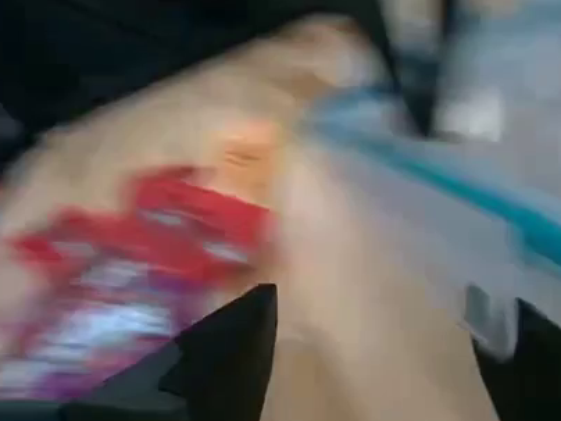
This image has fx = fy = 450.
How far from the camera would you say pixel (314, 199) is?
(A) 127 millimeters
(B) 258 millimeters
B
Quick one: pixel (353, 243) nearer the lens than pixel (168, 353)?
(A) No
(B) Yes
A
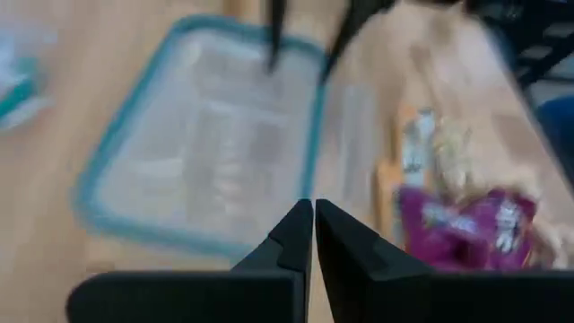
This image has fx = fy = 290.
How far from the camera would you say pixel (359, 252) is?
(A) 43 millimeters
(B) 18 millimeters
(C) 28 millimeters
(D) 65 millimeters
D
